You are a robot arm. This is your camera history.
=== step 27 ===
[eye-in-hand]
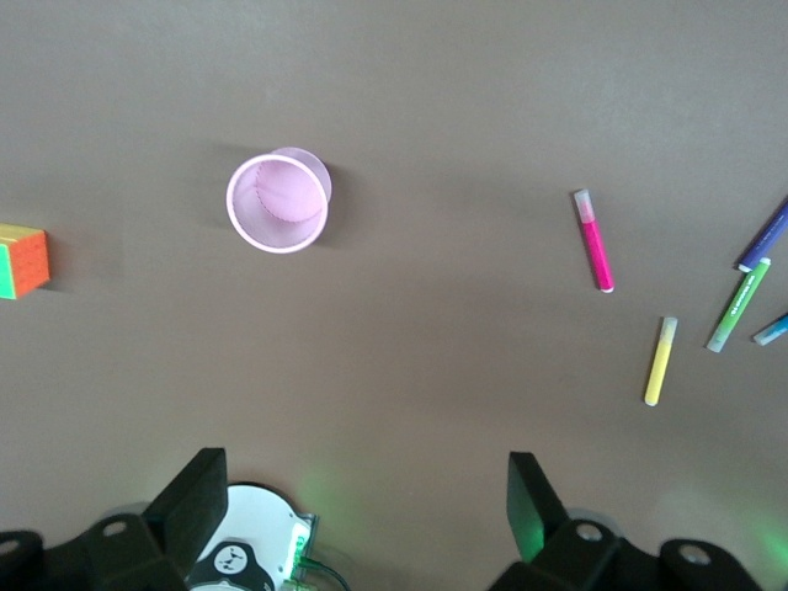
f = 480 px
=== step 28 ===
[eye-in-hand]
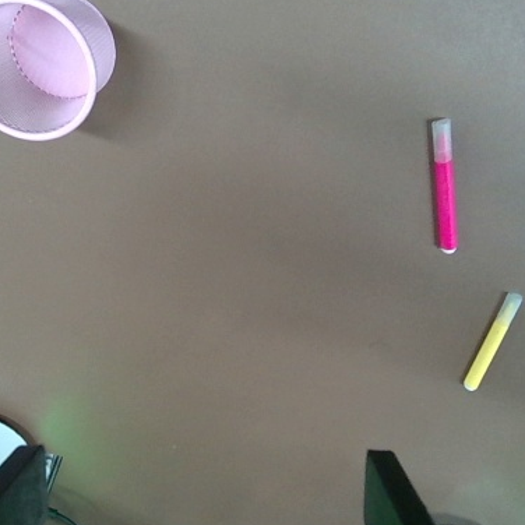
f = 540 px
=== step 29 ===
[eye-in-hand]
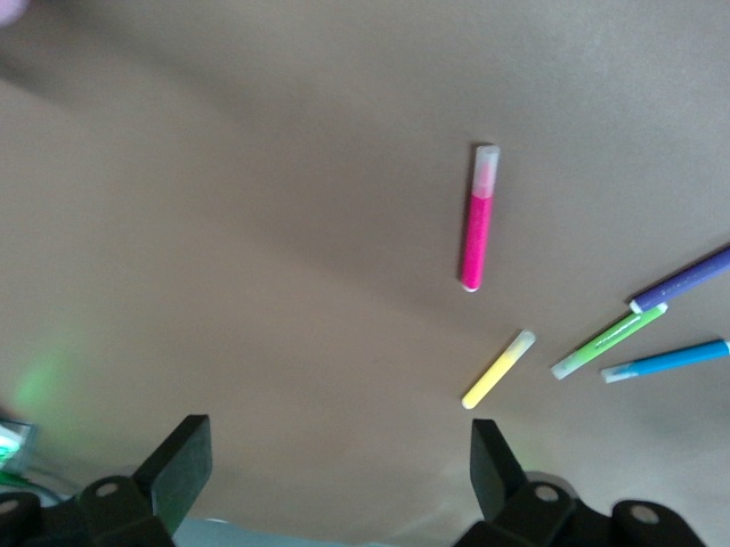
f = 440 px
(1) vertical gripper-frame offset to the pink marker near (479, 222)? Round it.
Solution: Nudge it 9 cm up.
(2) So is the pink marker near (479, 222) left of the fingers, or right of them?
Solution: My answer: right.
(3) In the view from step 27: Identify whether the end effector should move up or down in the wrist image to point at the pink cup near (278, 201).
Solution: Nudge it up.
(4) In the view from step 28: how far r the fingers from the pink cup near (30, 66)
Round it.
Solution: Around 39 cm, I'd say.
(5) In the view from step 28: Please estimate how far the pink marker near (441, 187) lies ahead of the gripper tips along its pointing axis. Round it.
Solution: Approx. 34 cm.
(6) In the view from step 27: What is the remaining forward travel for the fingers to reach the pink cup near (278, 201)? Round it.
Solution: Around 37 cm to go.
